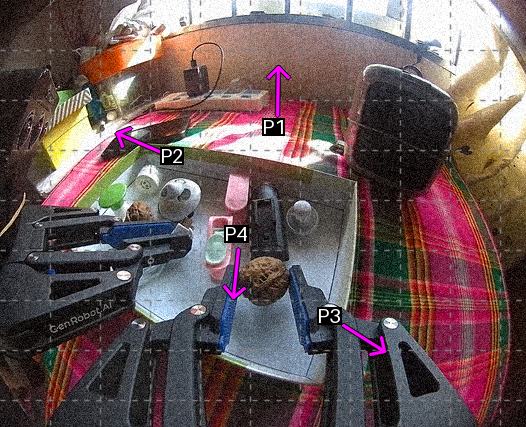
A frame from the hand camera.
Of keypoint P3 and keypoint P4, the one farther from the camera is keypoint P4.
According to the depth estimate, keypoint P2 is 33 cm from the camera.
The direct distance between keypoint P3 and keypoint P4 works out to 8 cm.
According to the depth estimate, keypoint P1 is 38 cm from the camera.
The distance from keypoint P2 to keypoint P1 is 40 cm.
